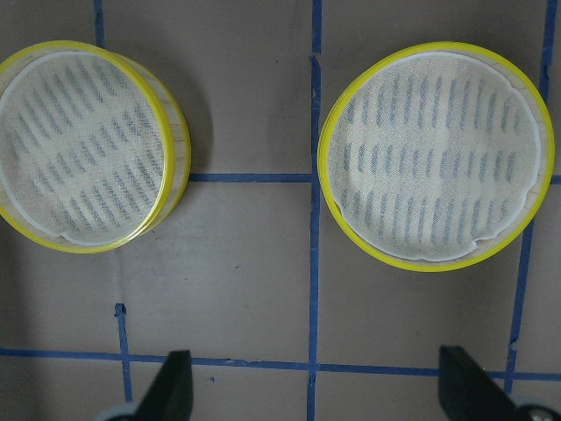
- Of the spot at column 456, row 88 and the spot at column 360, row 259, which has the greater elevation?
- The spot at column 456, row 88.
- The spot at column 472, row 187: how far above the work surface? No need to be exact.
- 0.02 m.
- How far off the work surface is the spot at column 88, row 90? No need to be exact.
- 0.03 m.
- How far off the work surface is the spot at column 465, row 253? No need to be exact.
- 0.04 m.
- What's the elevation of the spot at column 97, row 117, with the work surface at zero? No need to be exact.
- 0.03 m.
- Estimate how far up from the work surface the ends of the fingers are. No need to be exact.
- 0.32 m.
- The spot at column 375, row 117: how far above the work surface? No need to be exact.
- 0.02 m.
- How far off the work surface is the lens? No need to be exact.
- 0.46 m.
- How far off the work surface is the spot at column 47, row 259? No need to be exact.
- 0.00 m.
